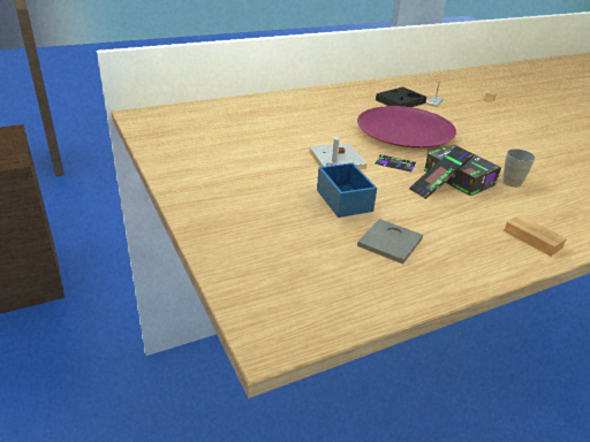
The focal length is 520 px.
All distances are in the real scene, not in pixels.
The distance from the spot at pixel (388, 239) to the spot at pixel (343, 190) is 18.7 cm.
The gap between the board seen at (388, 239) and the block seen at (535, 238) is 16.6 cm.
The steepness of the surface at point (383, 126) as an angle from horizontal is 0 deg.
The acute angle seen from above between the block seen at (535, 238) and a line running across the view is 51 deg.
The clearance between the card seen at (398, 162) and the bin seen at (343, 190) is 11.9 cm.
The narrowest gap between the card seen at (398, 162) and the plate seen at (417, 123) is 3.7 cm.
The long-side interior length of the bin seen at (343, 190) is 9.8 cm.
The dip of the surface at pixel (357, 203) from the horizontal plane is 90 deg.
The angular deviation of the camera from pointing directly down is 56 deg.
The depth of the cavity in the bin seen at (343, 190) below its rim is 4.9 cm.
